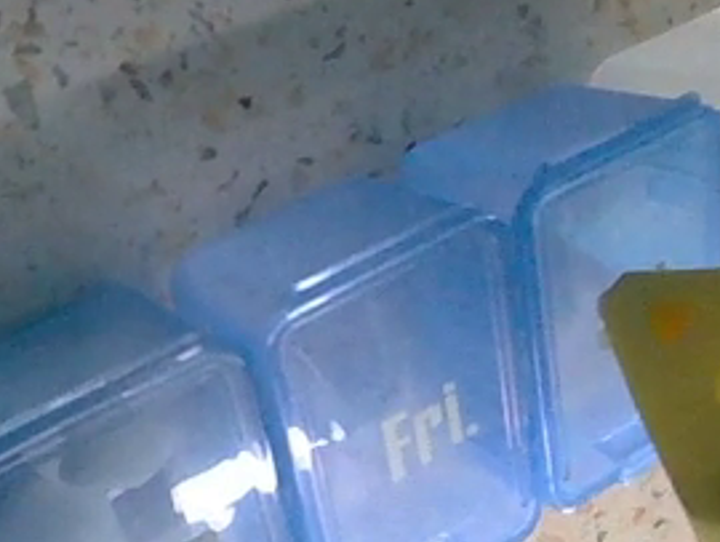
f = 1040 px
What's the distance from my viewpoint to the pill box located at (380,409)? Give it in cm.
9.6 cm.
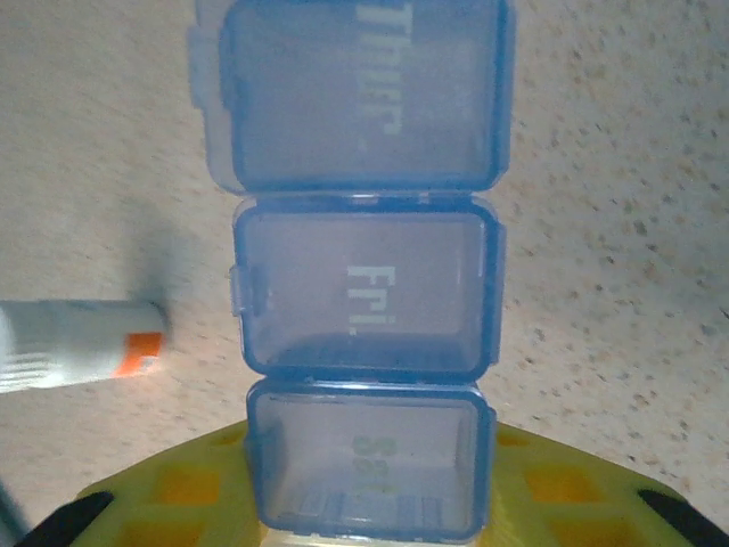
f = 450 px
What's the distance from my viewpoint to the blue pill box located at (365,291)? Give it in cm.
6.5 cm.
